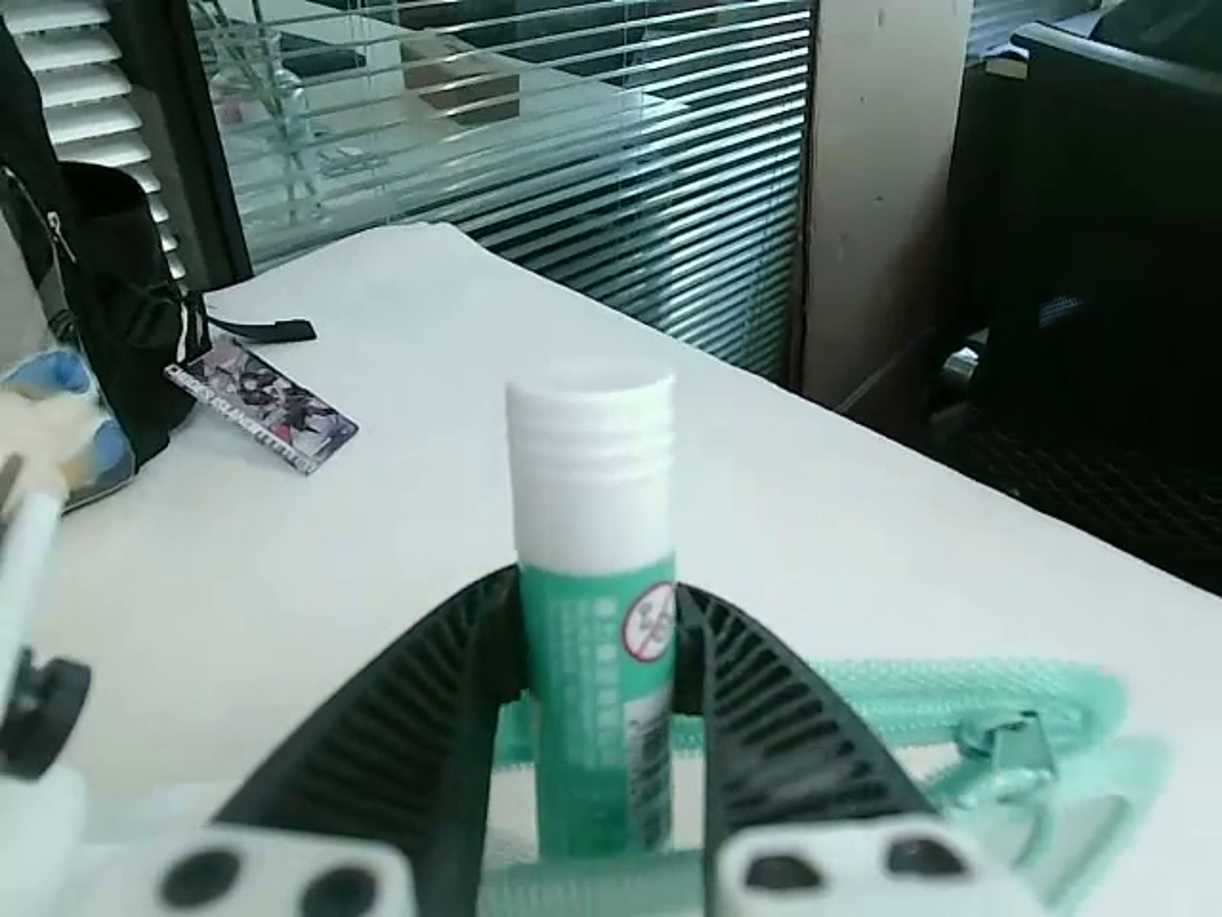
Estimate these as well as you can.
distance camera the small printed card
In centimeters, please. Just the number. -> 51.4
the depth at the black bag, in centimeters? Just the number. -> 43.8
